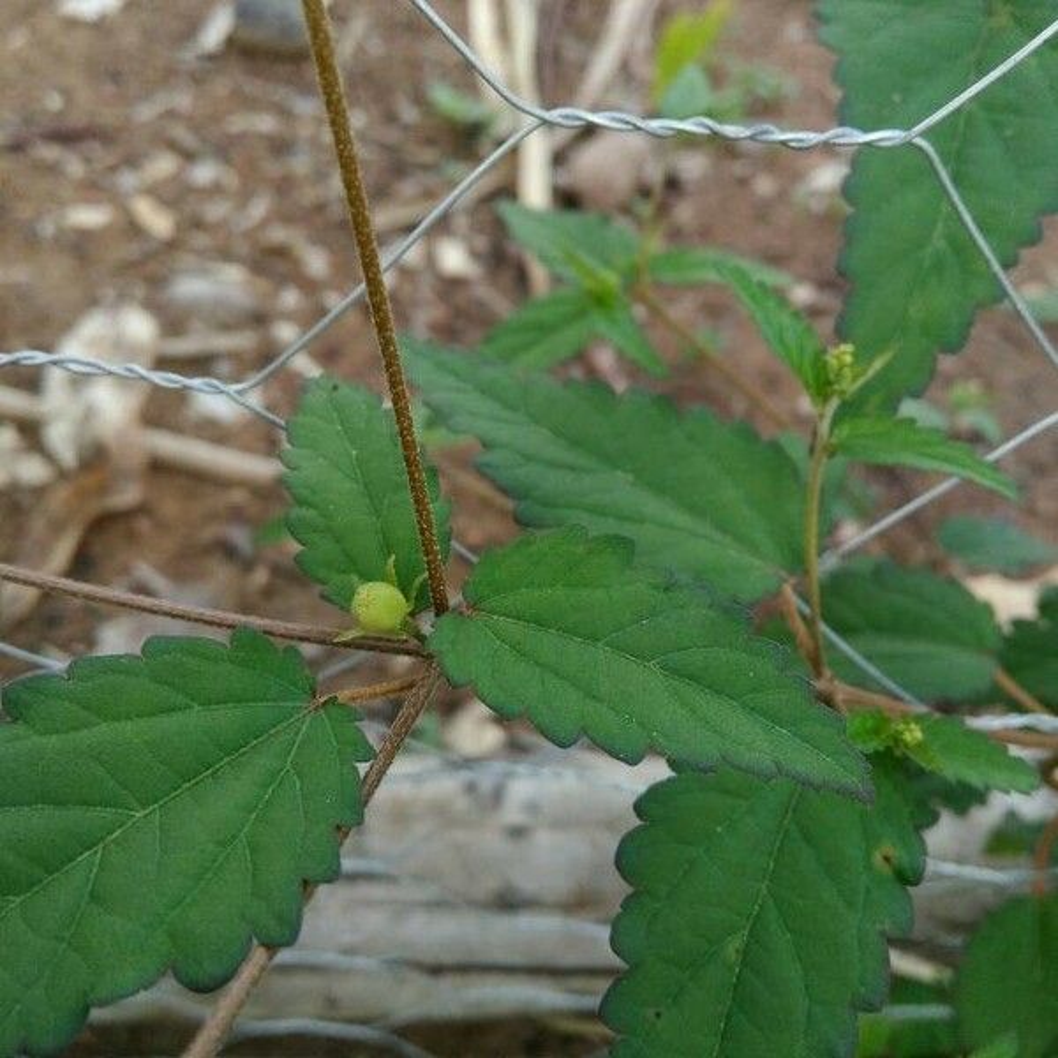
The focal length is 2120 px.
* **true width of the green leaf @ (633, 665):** 18 millimeters
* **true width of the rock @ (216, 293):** 14 millimeters
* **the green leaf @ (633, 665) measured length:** 43 millimeters
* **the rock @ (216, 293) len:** 21 millimeters
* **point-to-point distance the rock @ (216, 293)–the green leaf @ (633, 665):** 275 millimeters
